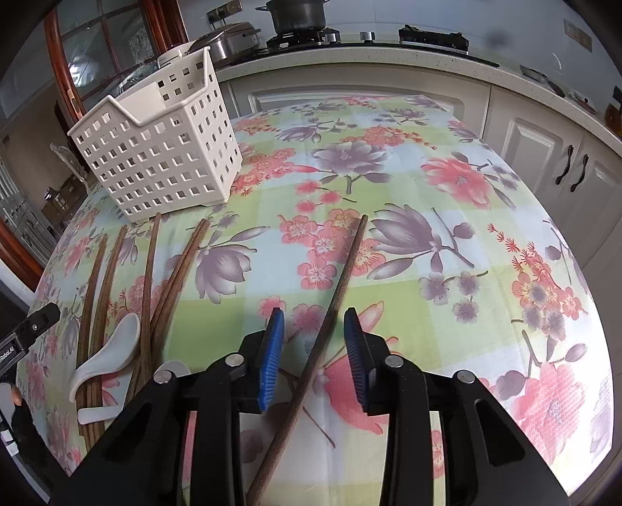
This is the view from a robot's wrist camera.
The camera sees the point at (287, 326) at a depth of 0.137m.
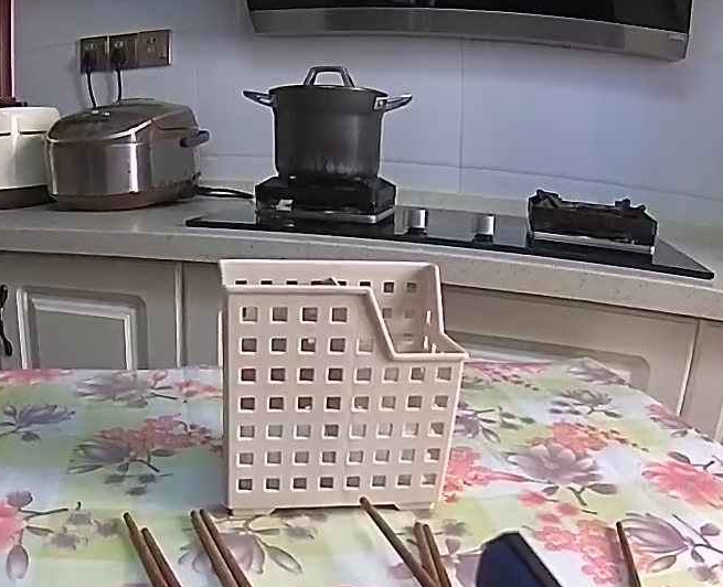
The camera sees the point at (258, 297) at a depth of 0.375m.
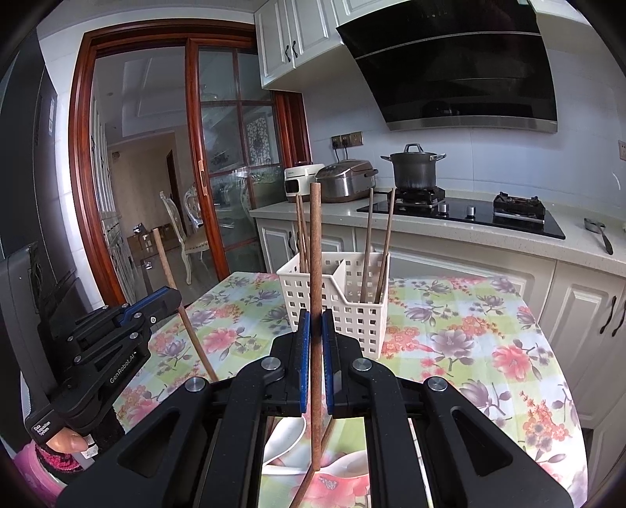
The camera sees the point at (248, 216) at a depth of 1.651m.
